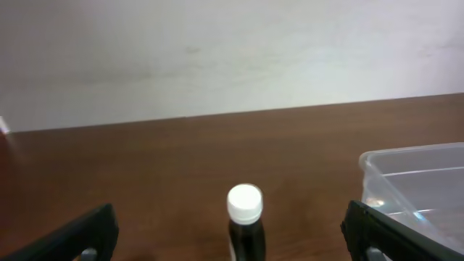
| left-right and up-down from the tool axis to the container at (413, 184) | right 22.9 cm and down 11.8 cm |
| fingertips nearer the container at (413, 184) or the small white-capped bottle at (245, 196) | small white-capped bottle |
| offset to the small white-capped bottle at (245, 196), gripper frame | right 1.2 cm, down 6.7 cm and forward 8.6 cm |
